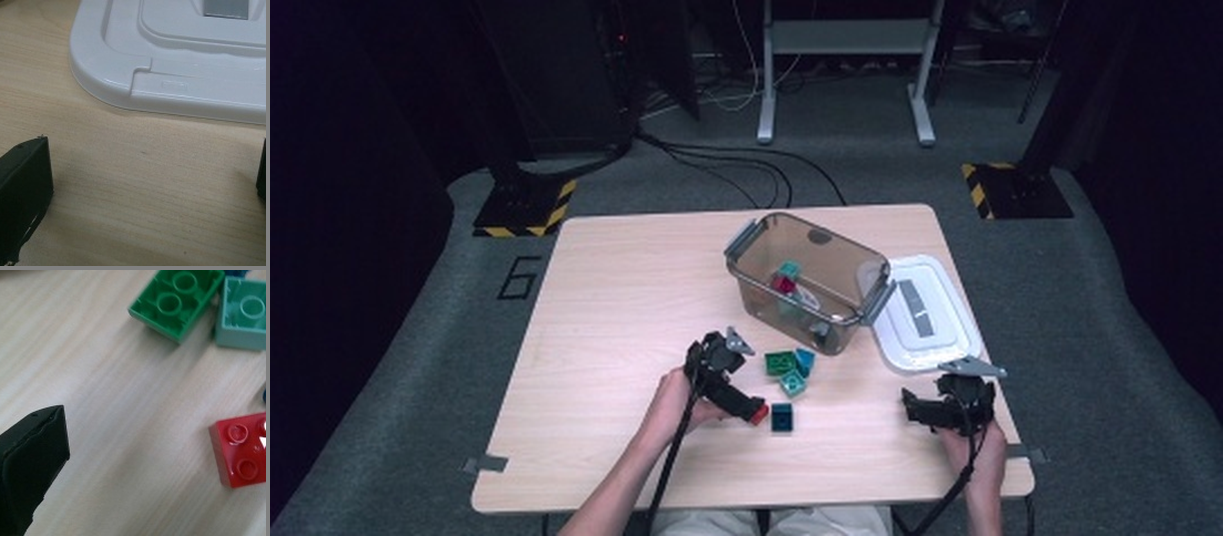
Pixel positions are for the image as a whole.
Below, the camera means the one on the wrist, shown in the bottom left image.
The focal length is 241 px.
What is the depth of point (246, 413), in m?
0.135
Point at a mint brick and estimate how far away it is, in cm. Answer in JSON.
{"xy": [249, 311], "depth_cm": 13.3}
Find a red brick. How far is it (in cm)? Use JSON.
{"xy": [253, 448], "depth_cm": 11.1}
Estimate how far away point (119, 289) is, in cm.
15.6
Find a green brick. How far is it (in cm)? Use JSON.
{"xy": [175, 299], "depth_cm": 12.9}
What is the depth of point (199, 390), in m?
0.139
